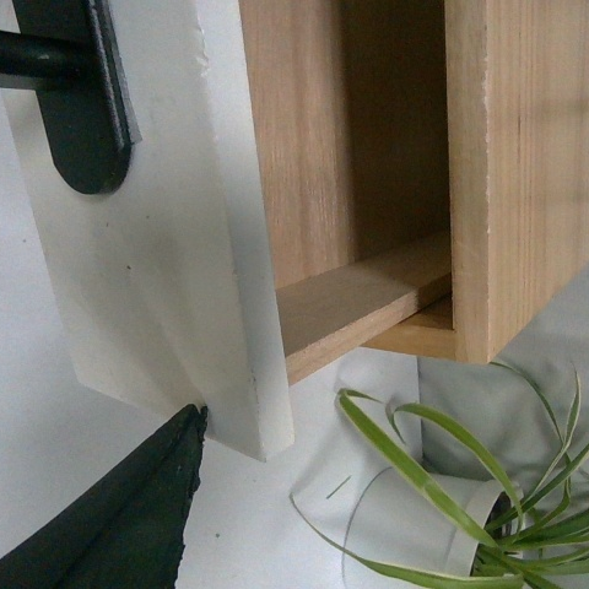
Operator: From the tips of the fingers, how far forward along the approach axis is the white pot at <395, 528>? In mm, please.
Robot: Still 202 mm.
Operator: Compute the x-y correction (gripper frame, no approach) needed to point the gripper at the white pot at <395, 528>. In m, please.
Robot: To center the white pot at <395, 528> on the tool axis, the gripper moves 0.037 m to the right and 0.330 m down.
